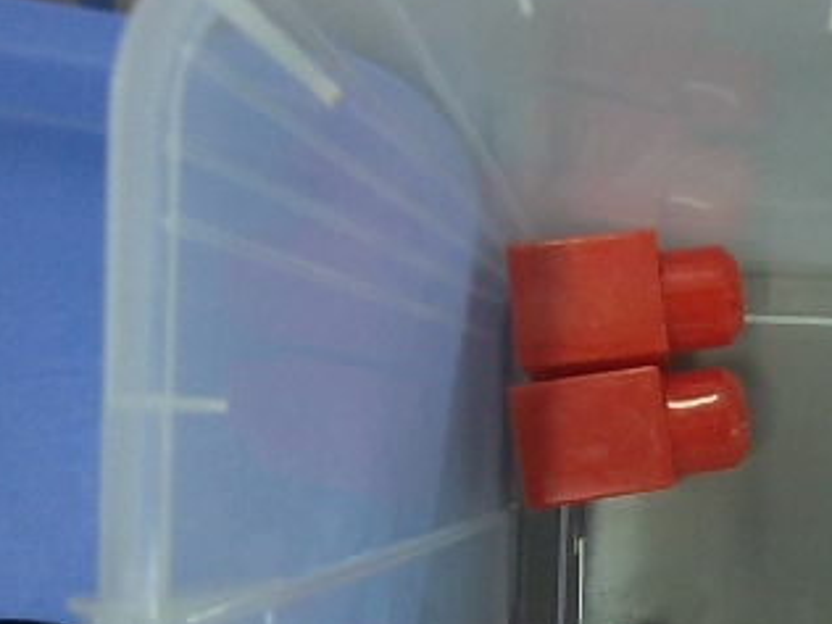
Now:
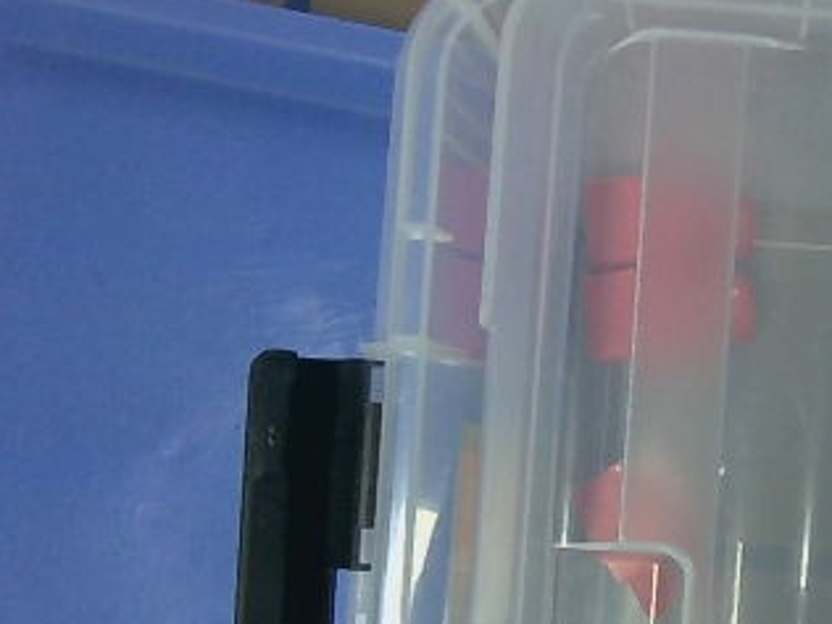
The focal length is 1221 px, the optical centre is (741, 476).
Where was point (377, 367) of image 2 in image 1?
out of view
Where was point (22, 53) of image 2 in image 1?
out of view
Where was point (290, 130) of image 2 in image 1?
[93, 176]
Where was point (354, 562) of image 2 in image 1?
out of view
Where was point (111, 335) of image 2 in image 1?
out of view
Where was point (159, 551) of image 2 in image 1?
out of view
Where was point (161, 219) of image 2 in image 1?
out of view
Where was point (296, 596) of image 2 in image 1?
out of view
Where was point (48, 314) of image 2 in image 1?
out of view
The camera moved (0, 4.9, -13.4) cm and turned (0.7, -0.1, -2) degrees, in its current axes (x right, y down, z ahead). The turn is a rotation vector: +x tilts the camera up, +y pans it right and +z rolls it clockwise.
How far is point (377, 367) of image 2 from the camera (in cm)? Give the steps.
Same point in image 1: out of view, so can't triangulate
Depth by eye ≈ 30.1 cm
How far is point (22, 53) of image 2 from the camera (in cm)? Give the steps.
Same point in image 1: out of view, so can't triangulate
Depth by eye ≈ 46.0 cm
